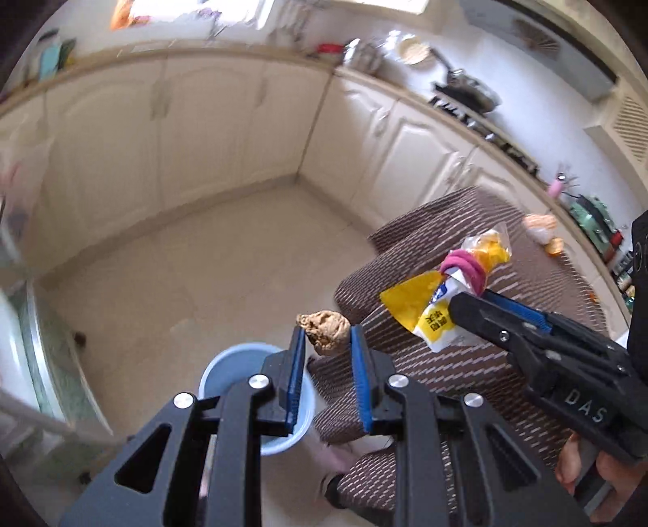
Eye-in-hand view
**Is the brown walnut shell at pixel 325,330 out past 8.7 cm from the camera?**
yes

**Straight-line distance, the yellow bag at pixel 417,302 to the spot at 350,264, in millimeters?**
1045 mm

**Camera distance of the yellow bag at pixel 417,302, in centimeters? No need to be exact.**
13 cm

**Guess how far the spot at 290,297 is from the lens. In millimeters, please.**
950 mm

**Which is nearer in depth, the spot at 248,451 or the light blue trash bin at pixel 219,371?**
the spot at 248,451

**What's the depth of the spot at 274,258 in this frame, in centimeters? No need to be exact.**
105 cm

